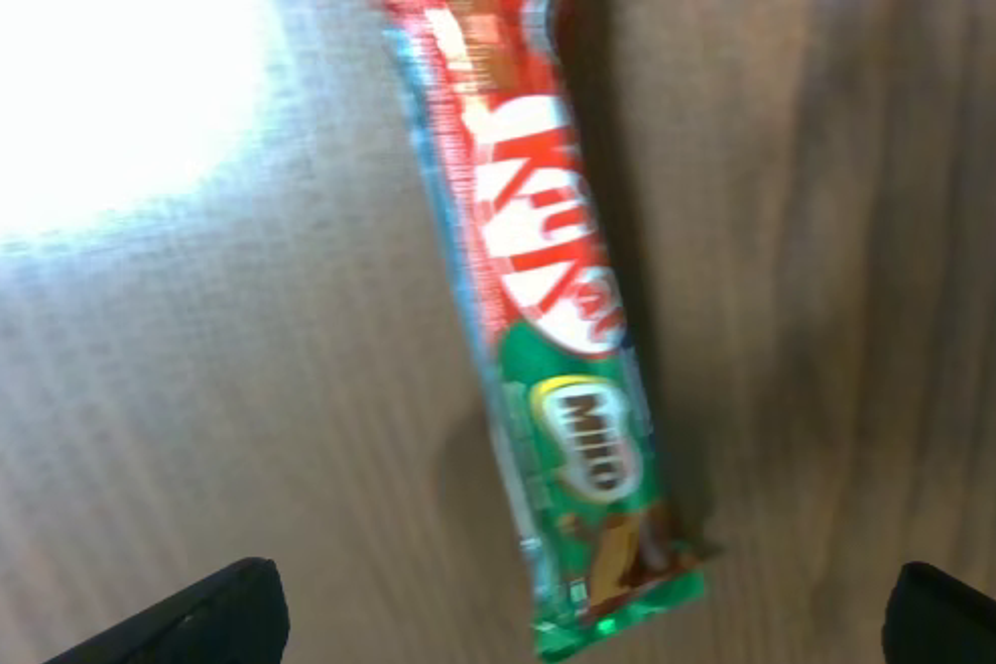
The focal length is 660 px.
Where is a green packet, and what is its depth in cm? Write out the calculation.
Location: (607, 558)
Edge pixels: (468, 332), (617, 296)
Size in the image = √((617 − 468)² + (332 − 296)²) = 153 px
Physical size ≈ 2.6 cm
Distance = focal length × physical size / size in the image = 660 × 2.6 / 153 = 11.2 cm
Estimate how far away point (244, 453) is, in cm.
13.3
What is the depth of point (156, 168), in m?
0.112
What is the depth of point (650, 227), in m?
0.125
